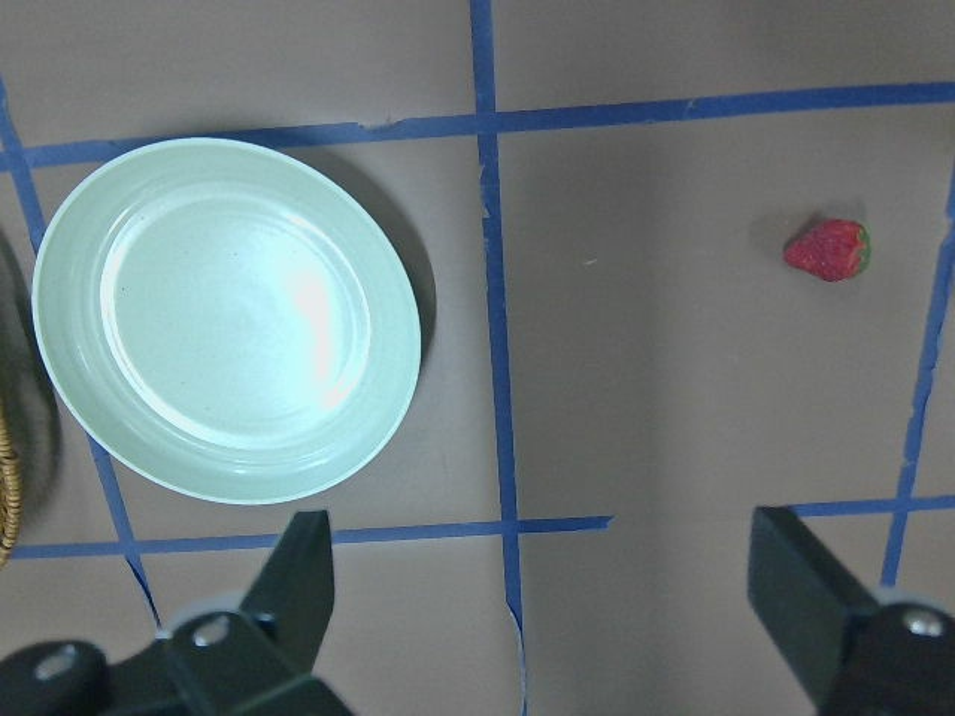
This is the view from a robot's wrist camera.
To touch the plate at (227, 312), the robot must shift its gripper 155 millimeters to the left, 17 millimeters up and 216 millimeters forward.
